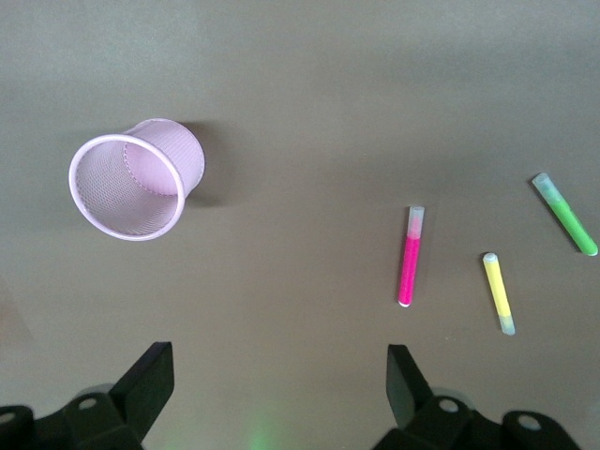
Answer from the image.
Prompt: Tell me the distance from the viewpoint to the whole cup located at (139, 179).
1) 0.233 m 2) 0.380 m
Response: 2

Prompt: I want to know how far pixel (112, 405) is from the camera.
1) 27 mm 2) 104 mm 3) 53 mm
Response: 2

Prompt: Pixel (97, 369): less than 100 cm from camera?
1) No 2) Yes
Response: 2

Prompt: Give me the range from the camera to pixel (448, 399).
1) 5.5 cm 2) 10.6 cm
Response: 2

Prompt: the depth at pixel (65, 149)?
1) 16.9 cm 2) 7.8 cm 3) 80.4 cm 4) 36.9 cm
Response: 4

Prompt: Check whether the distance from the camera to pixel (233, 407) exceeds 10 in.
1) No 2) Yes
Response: 2

